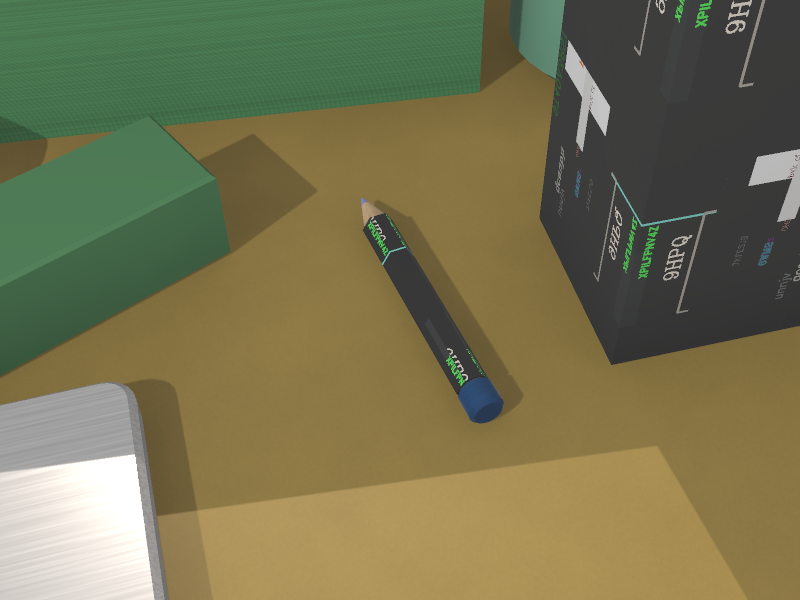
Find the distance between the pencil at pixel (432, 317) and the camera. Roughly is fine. 30 centimetres
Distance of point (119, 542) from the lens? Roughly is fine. 25 centimetres
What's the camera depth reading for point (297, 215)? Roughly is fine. 34 centimetres
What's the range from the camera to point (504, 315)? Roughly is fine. 31 centimetres
